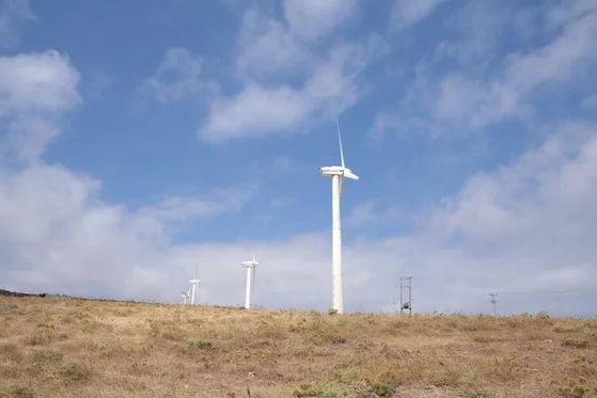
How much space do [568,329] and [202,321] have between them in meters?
19.3

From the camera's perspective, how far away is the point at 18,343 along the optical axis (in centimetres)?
2311

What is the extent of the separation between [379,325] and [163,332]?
11126 millimetres

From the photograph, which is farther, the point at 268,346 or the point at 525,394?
the point at 268,346

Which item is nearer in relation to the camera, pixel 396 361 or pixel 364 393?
pixel 364 393

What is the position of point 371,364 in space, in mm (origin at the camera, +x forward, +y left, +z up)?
(16616, -2424, -5539)

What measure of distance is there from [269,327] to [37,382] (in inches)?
505

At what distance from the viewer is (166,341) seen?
23167mm

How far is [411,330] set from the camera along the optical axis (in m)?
24.6

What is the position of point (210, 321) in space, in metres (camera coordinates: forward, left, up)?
(29.73, 5.23, -7.35)

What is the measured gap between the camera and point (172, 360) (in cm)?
1962

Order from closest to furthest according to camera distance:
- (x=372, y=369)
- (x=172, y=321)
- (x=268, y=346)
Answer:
(x=372, y=369), (x=268, y=346), (x=172, y=321)

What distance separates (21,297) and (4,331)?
1748 cm

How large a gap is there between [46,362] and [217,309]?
18.5 meters

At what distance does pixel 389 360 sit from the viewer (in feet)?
57.8

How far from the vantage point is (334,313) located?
3315 cm

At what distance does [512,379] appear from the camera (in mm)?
14535

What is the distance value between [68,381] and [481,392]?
485 inches

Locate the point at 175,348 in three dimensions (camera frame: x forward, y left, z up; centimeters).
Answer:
(2178, 537, -655)

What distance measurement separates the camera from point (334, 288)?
36.9 metres

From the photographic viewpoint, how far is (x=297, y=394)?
13.4 metres

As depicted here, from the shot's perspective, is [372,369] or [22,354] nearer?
[372,369]

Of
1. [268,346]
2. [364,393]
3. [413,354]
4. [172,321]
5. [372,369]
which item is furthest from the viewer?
[172,321]
